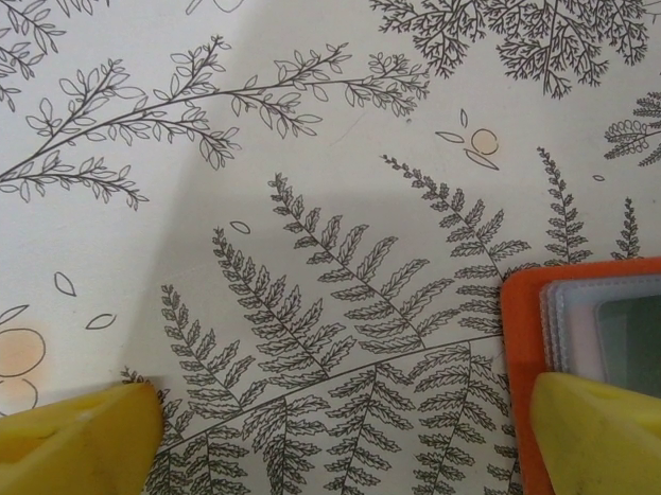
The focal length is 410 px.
How much distance separates the camera from the spot at [618, 214]? Reply in plain English.
Close to 11.1 cm.

How far into the scene is the spot at [436, 475], counting from the camera? Reply in plain English.
The spot at [436, 475] sits about 9.9 cm away.

Can you tell me which is farther away, the spot at [183, 336] or the spot at [606, 451]? Reply in plain English.
My answer is the spot at [183, 336].

Is the spot at [607, 180] farther from the camera than the spot at [570, 467]?
yes

Depth estimate for the spot at [58, 391], please. Reply in plain English.
The spot at [58, 391] sits about 9.4 cm away.

In the actual world, the spot at [183, 336] is how far from the spot at [618, 214]? Reply in plain English.
Roughly 11.8 cm in a straight line.

